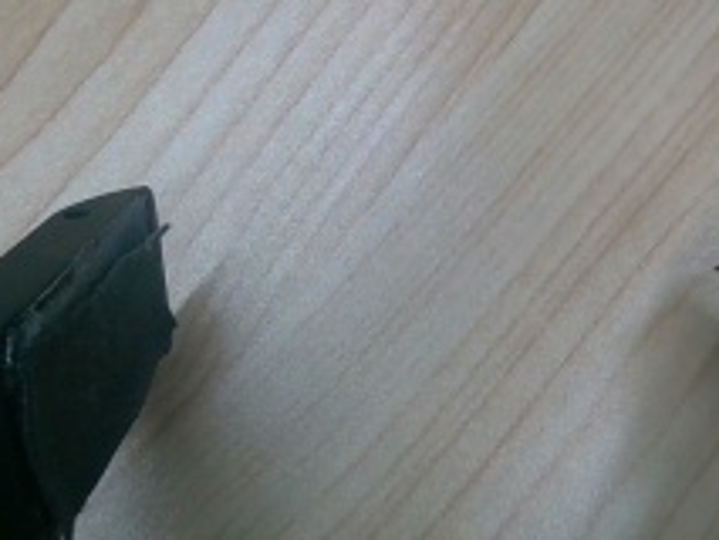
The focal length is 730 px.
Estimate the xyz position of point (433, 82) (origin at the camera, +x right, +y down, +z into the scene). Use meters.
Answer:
(0.012, -0.031, 0.119)

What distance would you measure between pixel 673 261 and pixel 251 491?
0.067m

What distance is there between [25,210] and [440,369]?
66 mm

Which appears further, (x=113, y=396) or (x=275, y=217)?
(x=275, y=217)

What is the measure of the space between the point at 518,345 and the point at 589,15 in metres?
0.062

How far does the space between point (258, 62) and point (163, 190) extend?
1.08 inches

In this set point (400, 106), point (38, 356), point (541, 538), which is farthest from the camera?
point (400, 106)

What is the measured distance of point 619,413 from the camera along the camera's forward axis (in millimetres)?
97

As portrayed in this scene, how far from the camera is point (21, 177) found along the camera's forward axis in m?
0.114

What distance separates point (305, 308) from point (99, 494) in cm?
3.5

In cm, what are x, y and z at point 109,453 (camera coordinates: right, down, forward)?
(-2.6, 1.9, 7.8)

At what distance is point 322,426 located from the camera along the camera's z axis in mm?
98

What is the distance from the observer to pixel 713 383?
9.8cm

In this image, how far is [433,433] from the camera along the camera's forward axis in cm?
9.7

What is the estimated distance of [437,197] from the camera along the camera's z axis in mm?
111

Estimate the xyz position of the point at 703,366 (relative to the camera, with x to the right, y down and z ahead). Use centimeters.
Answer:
(4.8, 1.3, 9.9)

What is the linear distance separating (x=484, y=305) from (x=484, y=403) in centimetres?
1.4

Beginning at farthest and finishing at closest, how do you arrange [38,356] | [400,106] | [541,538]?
[400,106]
[541,538]
[38,356]

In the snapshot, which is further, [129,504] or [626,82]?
[626,82]

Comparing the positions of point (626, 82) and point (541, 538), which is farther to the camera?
point (626, 82)

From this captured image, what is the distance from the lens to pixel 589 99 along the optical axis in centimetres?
11.7

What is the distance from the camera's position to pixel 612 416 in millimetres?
97

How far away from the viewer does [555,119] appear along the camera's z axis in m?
0.115
